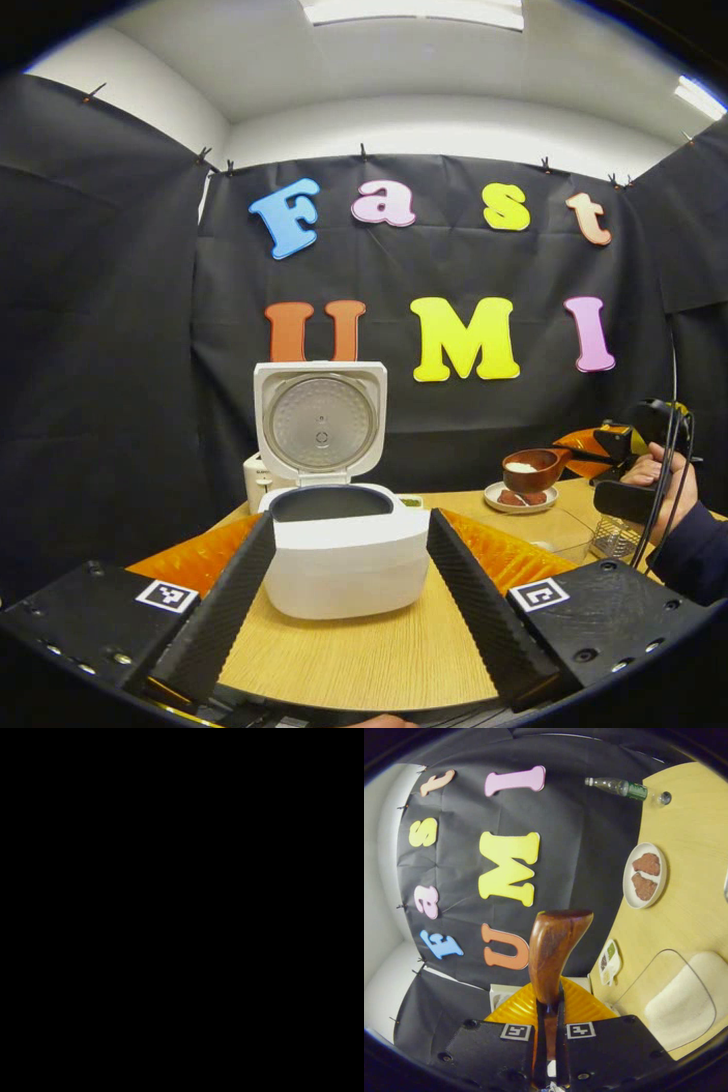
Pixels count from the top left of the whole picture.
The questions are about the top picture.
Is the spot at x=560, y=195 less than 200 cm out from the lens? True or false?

True.

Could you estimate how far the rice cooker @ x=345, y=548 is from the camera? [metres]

~0.289 m.

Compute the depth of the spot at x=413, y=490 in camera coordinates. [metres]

~0.925 m.

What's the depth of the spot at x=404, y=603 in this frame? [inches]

~12.7 in.

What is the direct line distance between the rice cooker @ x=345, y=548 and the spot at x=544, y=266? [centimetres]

~106.9 cm.

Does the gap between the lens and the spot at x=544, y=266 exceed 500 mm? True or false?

True.

